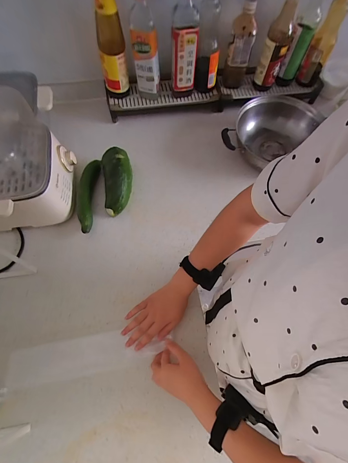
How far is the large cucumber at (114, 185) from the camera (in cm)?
61.1
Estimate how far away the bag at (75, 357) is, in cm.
48.7
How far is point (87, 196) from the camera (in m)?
0.586
